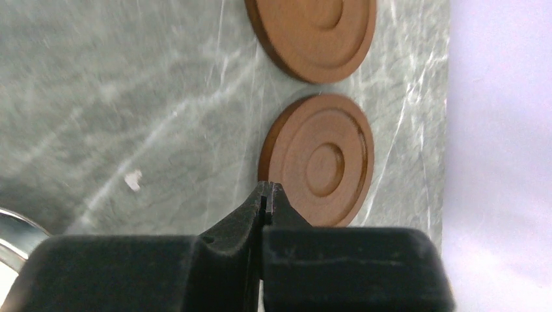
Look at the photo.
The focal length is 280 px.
**Pixel (361, 187) and pixel (484, 147): which one is nearer to the camera?**
pixel (361, 187)

**Pixel (429, 166) and pixel (142, 93): which one is nearer to the camera?**
pixel (142, 93)

**Pixel (258, 237) and pixel (525, 100): which one is nearer to the camera?**
pixel (258, 237)

**I want to know how far pixel (480, 127) is from the camera. [inches]**
about 14 inches

